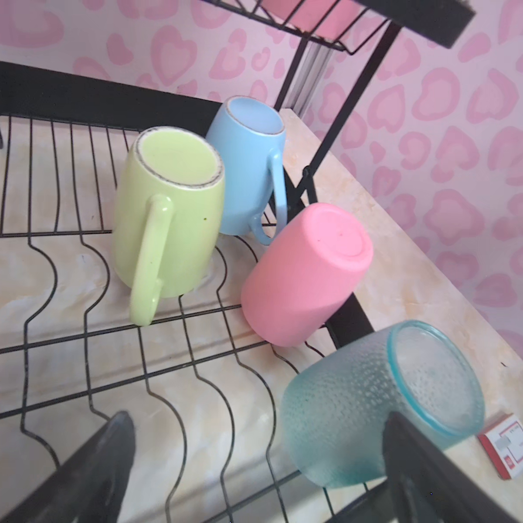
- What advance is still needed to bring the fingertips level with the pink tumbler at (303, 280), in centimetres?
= 11.7
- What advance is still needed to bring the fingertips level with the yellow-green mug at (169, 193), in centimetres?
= 11.1
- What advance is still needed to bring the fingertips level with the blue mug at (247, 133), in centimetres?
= 19.8
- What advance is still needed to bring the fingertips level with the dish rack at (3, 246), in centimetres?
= 14.5
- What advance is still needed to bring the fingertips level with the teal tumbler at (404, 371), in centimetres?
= 4.6
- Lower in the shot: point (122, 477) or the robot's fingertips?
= point (122, 477)
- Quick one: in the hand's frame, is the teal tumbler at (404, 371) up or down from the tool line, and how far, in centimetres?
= down: 2.6
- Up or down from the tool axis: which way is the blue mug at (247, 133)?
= up
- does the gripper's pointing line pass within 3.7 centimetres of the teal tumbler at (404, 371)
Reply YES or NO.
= NO
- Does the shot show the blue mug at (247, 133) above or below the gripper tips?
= above
